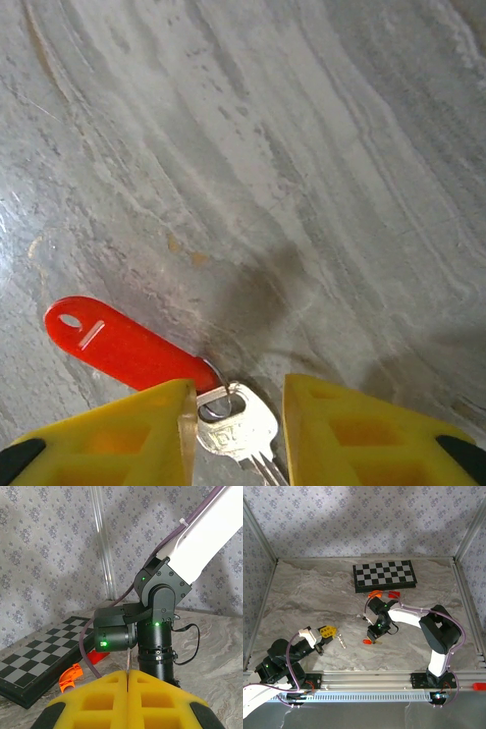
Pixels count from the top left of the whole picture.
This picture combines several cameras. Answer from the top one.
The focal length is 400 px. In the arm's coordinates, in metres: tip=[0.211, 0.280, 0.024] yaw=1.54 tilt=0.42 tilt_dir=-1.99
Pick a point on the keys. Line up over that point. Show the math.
Keys: at (257, 429)
Where the gripper would land: (253, 372)
Error right in the image ≈ 0.002 m
Error up in the image ≈ -0.018 m
Image right, in the arm's axes = (cos(yaw), sin(yaw)) = (cos(1.54), sin(1.54)) = (0.031, 1.000)
Image up, in the arm's axes = (-sin(yaw), cos(yaw)) = (-1.000, 0.031)
Move = error right × image right + error up × image up = 0.002 × (0.031, 1.000) + (-0.018) × (-1.000, 0.031) = (0.018, 0.001) m
Goal = tip + move = (0.211, 0.280) + (0.018, 0.001) = (0.229, 0.281) m
Distance to move = √(0.018² + 0.001²) = 0.018 m
Lined up before the move (within 0.02 m)? 0.018 < 0.02, so yes
